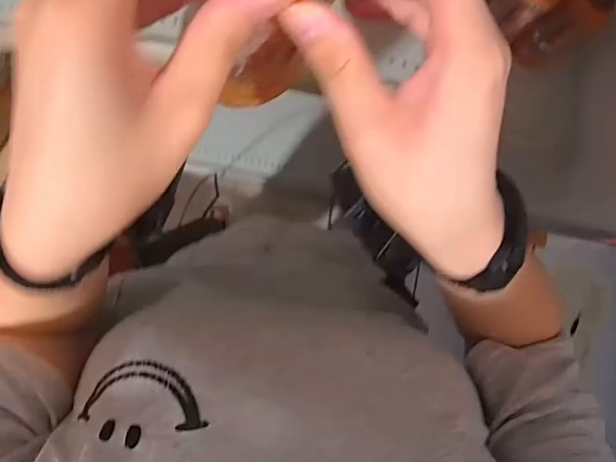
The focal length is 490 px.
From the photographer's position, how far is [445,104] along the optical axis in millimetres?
148

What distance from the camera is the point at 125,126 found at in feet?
0.407

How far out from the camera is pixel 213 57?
0.137 metres

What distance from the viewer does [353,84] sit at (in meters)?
0.156

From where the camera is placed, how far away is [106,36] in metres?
0.109
